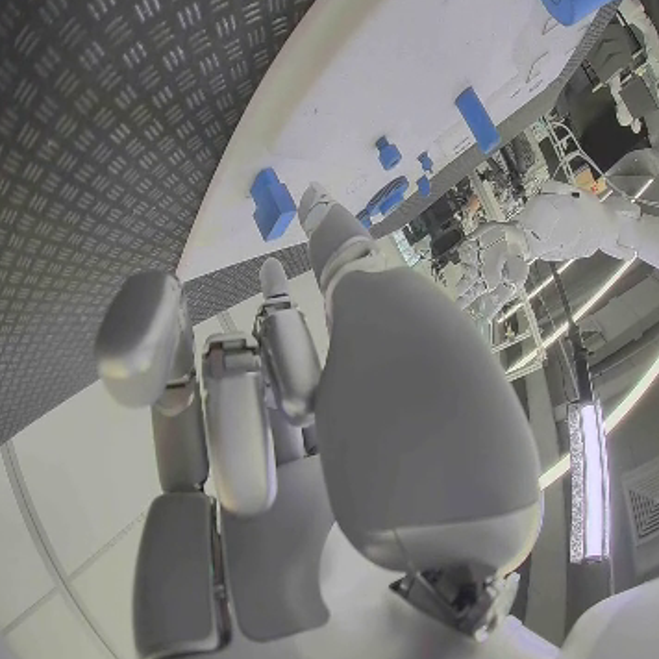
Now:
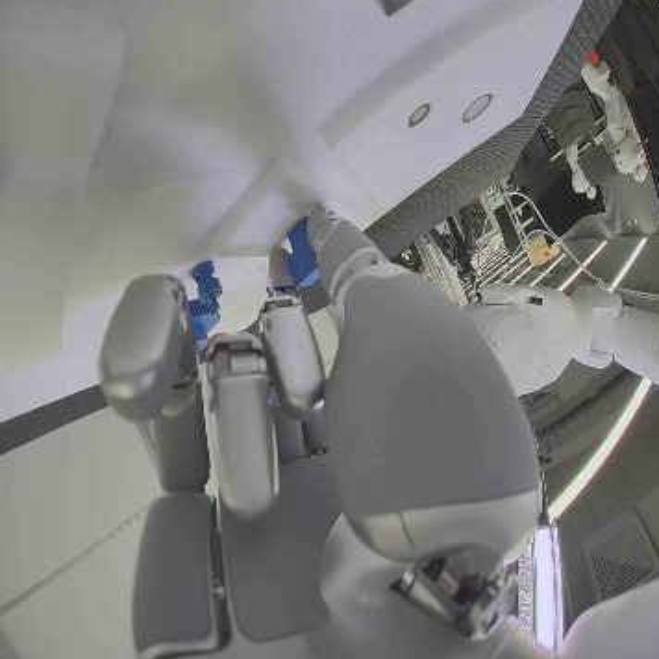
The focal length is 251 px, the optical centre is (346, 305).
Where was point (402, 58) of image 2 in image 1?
[514, 78]
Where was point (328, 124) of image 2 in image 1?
[487, 99]
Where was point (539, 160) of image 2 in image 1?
[582, 91]
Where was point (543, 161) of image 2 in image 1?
[585, 93]
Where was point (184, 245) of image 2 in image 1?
[429, 140]
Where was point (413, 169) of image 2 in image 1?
[502, 114]
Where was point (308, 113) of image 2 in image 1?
[486, 96]
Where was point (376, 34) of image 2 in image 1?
[511, 75]
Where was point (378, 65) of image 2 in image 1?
[507, 81]
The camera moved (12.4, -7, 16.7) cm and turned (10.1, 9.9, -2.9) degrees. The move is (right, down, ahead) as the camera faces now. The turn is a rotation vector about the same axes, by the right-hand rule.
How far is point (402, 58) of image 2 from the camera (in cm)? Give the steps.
Match in image 1: (514, 78)
Lens distortion: too large to triangulate
Depth by eye ≈ 7.5 cm
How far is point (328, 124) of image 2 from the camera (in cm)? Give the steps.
Match in image 1: (487, 99)
Lens distortion: too large to triangulate
Depth by eye ≈ 9.1 cm
